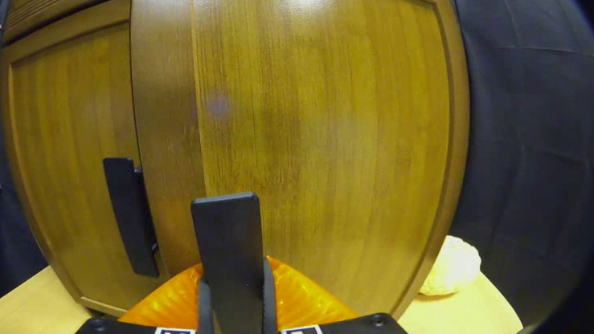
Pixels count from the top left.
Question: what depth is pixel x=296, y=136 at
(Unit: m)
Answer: about 0.161 metres

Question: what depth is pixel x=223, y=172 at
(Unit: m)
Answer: about 0.147 metres

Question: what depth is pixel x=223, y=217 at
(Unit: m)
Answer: about 0.106 metres

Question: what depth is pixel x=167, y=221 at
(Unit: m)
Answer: about 0.131 metres

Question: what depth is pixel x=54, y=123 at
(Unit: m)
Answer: about 0.180 metres

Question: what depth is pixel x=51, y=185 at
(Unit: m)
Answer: about 0.201 metres

